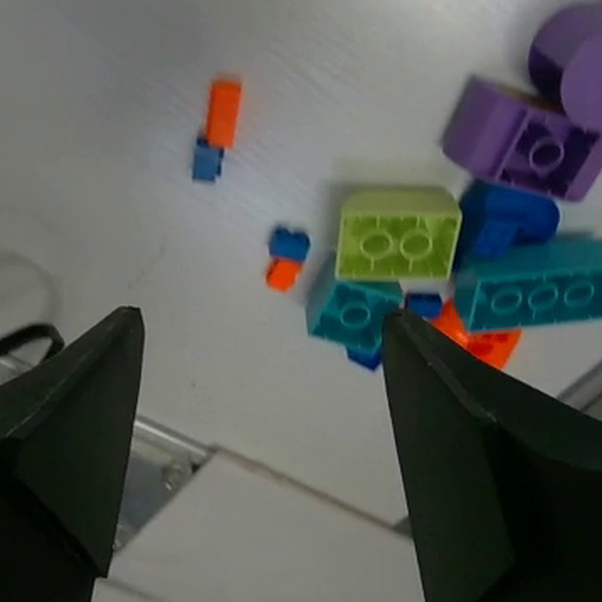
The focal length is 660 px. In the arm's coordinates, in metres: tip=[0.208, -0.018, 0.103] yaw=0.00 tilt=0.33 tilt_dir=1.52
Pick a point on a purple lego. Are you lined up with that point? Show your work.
Purple lego: at (508, 138)
Going straight down, the gripper lands at: (256, 117)
Gap right in the image ≈ 0.092 m
Gap up in the image ≈ -0.002 m
Image right, in the arm's axes = (cos(yaw), sin(yaw)) = (cos(0.00), sin(0.00)) = (1.000, 0.000)
Image up, in the arm's axes = (-sin(yaw), cos(yaw)) = (0.000, 1.000)
Move = gap right × image right + gap up × image up = 0.092 × (1.000, 0.000) + (-0.002) × (0.000, 1.000) = (0.092, -0.002) m
Goal = tip + move = (0.208, -0.018) + (0.092, -0.002) = (0.300, -0.020) m
Length of the move = √(0.092² + (-0.002)²) = 0.092 m
Lined up (within 0.02 m)? 0.092 ≥ 0.02, so no
